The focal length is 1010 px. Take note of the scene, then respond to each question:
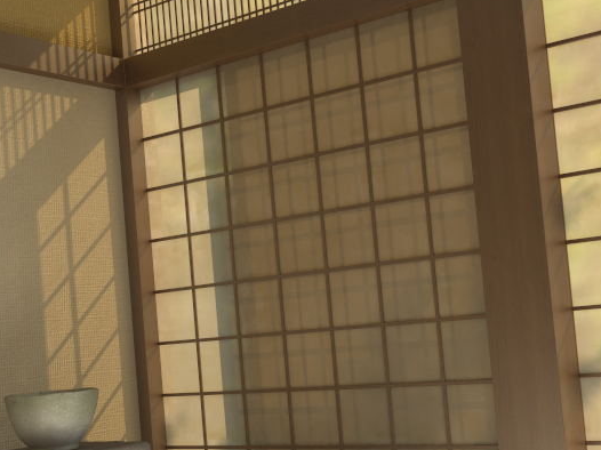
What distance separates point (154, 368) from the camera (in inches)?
190

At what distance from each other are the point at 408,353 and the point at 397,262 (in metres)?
0.37

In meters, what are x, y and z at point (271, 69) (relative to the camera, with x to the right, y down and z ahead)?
(-0.13, -0.69, 4.53)

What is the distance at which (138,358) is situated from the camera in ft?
15.8

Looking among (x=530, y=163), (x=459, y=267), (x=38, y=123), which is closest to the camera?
(x=530, y=163)

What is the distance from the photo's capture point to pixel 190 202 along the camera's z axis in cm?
479

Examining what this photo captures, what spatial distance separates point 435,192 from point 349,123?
51cm

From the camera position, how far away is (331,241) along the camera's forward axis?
4.31 meters

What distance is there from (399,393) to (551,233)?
912 mm

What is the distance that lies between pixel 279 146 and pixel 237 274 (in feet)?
2.02

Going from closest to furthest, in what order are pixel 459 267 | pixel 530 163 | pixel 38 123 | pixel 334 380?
1. pixel 530 163
2. pixel 459 267
3. pixel 334 380
4. pixel 38 123

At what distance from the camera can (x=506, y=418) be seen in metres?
3.71

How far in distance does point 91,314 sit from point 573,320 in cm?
217

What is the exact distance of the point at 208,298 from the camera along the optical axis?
4.70 m

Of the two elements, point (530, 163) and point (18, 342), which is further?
point (18, 342)

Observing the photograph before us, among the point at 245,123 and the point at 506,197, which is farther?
the point at 245,123

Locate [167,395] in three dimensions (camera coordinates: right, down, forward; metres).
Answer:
(-0.64, 0.82, 4.83)

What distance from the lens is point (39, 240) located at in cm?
447

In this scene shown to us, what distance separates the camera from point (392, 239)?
13.6 ft

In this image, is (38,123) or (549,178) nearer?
(549,178)

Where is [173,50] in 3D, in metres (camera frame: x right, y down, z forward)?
(-0.59, -0.81, 4.77)

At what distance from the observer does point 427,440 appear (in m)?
4.00

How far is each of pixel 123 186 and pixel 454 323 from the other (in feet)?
6.04
